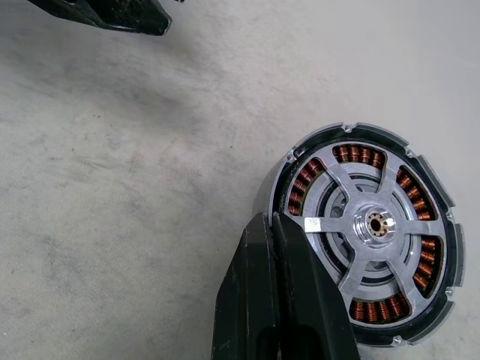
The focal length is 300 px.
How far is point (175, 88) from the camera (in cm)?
15.2
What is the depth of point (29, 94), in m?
0.12
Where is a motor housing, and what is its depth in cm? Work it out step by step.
Position in the image: (279, 192)
Endpoints: (302, 139), (445, 317)
Size in pixels = sqrt((445 - 302)^2 + (317 - 139)^2) = 228 px
Physical size ≈ 7.6 cm
Depth = focal length * physical size / size in pixels = 300 * 7.6 / 228 = 10.0 cm
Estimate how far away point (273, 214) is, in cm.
9.6
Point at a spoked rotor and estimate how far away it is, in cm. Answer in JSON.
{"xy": [376, 226], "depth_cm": 10.3}
